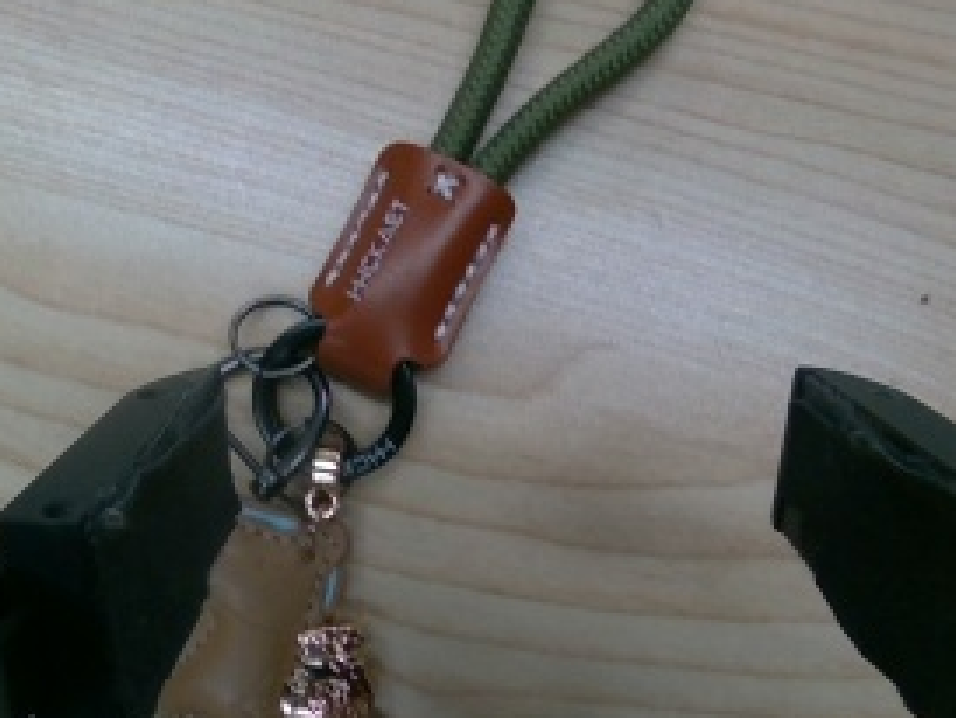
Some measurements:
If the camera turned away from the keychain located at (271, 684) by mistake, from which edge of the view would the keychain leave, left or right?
Left

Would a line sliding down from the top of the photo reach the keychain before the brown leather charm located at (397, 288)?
No

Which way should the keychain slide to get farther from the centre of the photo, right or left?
Left

